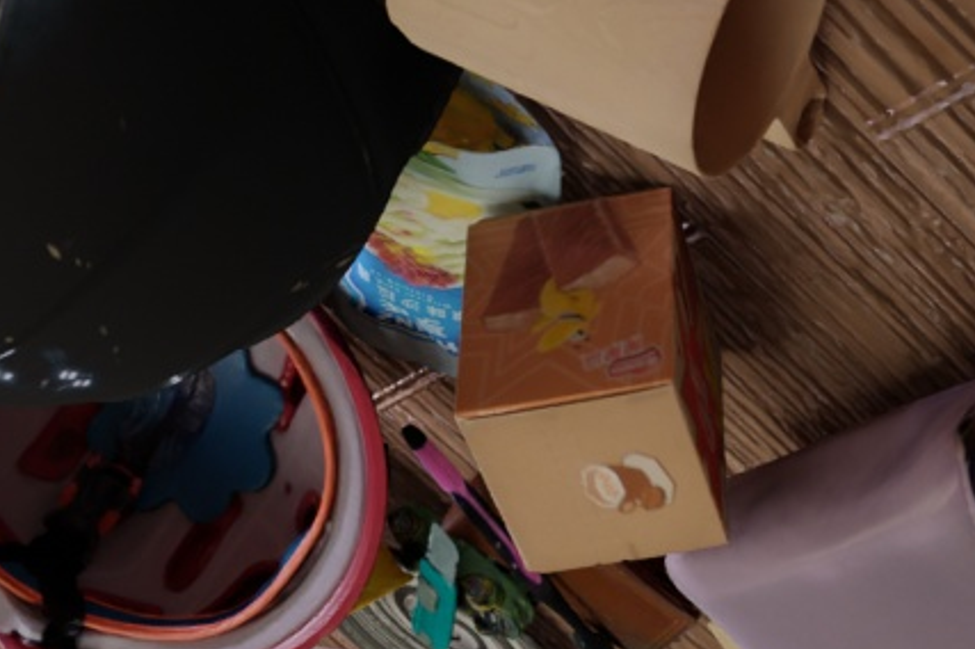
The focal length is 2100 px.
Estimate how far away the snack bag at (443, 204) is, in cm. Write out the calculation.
Edge pixels: (529, 108), (380, 351)
Actual size ~ 11.1 cm
Size in pixels = sqrt((529 - 380)**2 + (351 - 108)**2) = 285 px
Depth = focal length * actual size / size in pixels = 2100 * 11.1 / 285 = 81.8 cm
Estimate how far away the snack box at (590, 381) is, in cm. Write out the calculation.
Edge pixels: (590, 199), (590, 568)
Actual size ~ 13.2 cm
Size in pixels = 568 - 199 = 369 px
Depth = focal length * actual size / size in pixels = 2100 * 13.2 / 369 = 75.1 cm
